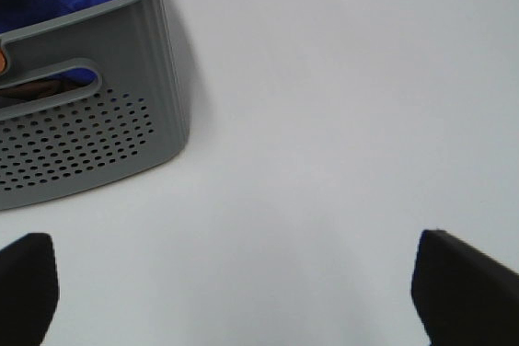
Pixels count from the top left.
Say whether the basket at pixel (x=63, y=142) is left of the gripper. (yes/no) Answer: Yes.
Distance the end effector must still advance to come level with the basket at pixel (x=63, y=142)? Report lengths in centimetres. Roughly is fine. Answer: 25 cm.
